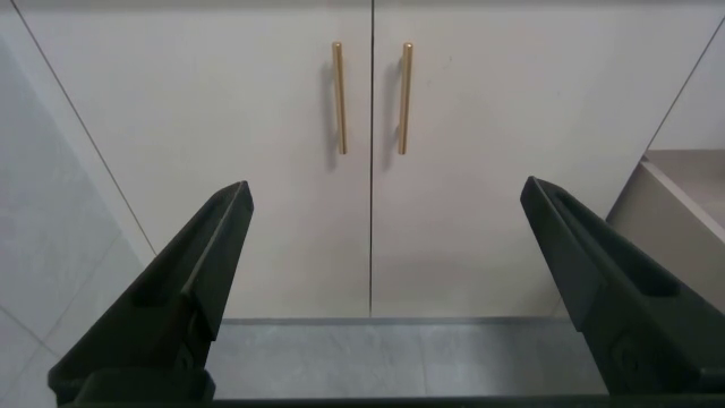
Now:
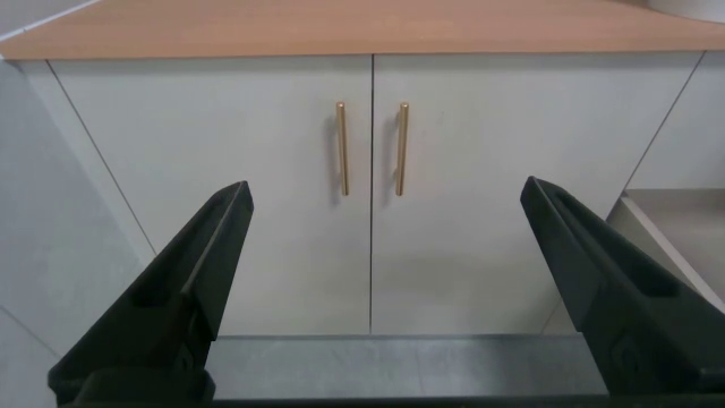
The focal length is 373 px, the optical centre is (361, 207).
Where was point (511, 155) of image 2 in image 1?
[524, 109]
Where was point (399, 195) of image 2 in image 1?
[401, 154]
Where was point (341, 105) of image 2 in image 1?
[338, 46]
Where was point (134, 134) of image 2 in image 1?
[112, 85]
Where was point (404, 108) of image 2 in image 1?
[408, 48]
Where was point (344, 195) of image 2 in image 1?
[342, 154]
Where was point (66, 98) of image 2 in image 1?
[33, 40]
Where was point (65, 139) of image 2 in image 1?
[36, 91]
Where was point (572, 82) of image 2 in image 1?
[593, 20]
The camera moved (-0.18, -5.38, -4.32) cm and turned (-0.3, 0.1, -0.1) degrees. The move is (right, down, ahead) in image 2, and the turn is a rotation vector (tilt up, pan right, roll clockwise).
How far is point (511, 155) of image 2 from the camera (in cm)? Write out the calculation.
In image 1: (524, 109)
Lens distortion: small
Without the rotation = (524, 109) rotated by (0.3, -0.1, 0.1) degrees = (524, 107)
Shift in y = 107 - 155 = -48 px
Pixels from centre = 107 - 207 = -100 px
Depth = (focal length * move down - pixels from centre * move ahead) / shift = (373 * (-5.38) - (-100) * (-4.32)) / (-48) = (-2006.74 - 432) / (-48) = -2438.74 / (-48) = 50.8 cm
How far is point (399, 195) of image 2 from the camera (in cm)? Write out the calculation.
In image 1: (401, 154)
Lens distortion: small
Without the rotation = (401, 154) rotated by (0.3, -0.1, 0.1) degrees = (400, 152)
Shift in y = 152 - 195 = -43 px
Pixels from centre = 152 - 207 = -55 px
Depth = (focal length * move down - pixels from centre * move ahead) / shift = (373 * (-5.38) - (-55) * (-4.32)) / (-43) = (-2006.74 - 237.6) / (-43) = -2244.34 / (-43) = 52.2 cm
